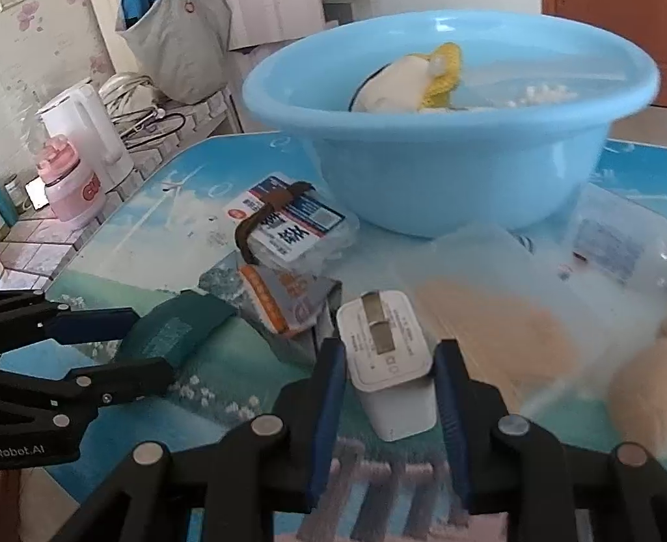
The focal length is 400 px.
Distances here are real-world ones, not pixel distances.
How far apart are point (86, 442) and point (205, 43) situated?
92.6 centimetres

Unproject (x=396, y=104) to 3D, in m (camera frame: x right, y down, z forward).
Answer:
(0.033, -0.091, 0.203)

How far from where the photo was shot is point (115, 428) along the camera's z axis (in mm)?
168

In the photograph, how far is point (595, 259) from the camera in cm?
16.6

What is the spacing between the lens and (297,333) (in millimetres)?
146

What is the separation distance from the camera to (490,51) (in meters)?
0.268

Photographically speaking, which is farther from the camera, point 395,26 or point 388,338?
point 395,26

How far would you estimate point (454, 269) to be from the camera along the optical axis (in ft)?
0.646

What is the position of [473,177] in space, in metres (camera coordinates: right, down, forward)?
(0.057, -0.038, 0.153)

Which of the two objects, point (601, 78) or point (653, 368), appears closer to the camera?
point (653, 368)

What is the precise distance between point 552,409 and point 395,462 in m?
0.065

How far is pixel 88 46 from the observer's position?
2.934 feet

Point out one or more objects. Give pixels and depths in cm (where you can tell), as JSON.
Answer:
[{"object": "brown hair tie", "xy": [271, 206]}, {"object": "orange sachet", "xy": [284, 294], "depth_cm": 15.9}, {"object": "light blue basin", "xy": [447, 176], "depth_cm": 15.5}, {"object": "green packet", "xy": [174, 326], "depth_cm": 19.6}, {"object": "clear bottle", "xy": [623, 242]}, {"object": "clear bag", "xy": [492, 321]}]

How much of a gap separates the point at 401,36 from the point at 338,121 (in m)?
0.209

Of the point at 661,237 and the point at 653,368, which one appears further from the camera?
the point at 661,237

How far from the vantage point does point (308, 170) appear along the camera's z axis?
0.296 metres

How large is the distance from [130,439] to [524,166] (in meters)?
0.218

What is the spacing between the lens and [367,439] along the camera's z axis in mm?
145
